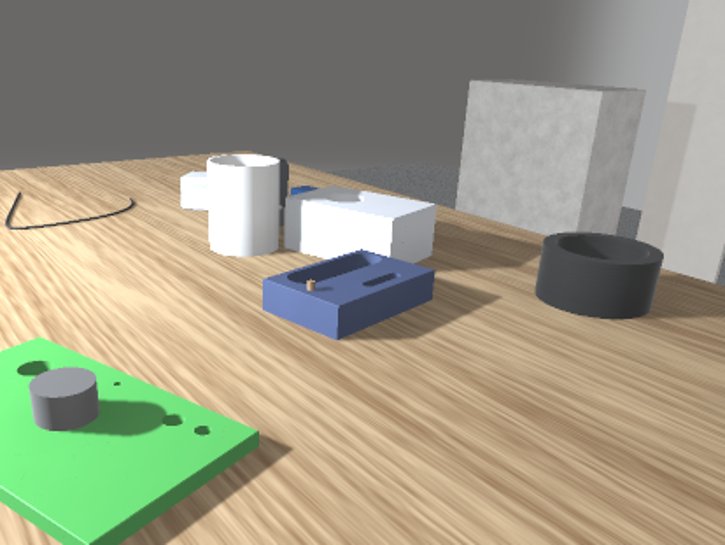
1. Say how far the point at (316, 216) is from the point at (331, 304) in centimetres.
20.8
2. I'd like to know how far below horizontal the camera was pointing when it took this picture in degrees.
19
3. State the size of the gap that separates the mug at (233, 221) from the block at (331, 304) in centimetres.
11.3
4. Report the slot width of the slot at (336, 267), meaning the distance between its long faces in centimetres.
3.1
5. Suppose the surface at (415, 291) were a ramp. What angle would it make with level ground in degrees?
90
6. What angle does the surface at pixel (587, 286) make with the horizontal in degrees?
90
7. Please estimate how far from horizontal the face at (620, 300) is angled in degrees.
90
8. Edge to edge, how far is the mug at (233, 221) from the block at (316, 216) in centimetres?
0.6
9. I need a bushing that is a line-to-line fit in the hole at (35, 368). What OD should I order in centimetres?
2.2
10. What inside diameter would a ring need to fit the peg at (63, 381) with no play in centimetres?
3.6
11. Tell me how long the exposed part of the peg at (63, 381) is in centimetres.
2.1
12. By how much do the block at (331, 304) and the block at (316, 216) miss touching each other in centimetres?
2.3
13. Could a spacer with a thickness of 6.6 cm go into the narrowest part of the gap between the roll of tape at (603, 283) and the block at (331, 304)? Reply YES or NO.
YES
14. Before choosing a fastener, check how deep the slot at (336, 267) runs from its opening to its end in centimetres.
1.6
